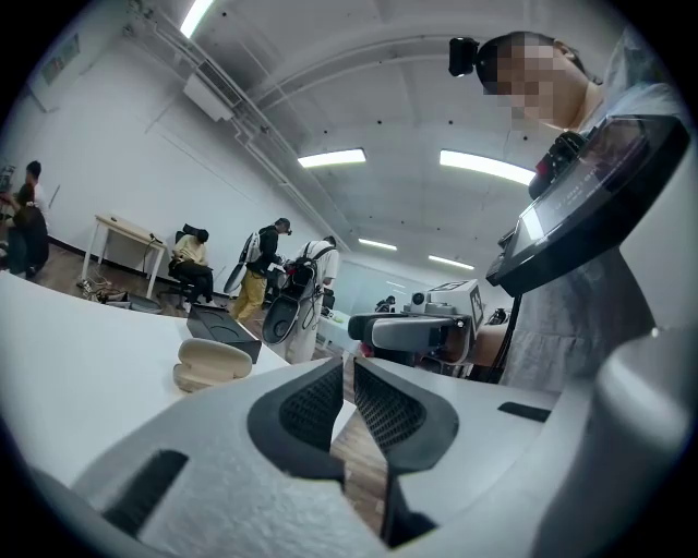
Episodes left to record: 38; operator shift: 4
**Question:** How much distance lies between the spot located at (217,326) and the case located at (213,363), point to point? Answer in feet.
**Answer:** 0.5 ft.

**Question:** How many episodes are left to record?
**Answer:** 38 episodes

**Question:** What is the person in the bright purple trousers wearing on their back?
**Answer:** The trousers are yellow, not purple; it's a backpack.

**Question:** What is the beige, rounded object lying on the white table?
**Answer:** It is a beige case with a rounded, clamshell-like shape.

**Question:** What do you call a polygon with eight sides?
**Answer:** An octagon

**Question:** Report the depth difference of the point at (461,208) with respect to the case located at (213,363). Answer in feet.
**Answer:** 9.0 ft.

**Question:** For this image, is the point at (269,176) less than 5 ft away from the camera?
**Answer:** No.

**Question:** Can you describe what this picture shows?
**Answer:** A fisheye view past a gripper's dark textured jaws shows a white table with a beige case and a dark box, a person with a head-mounted camera close by on the right, and other people in a white-walled room.

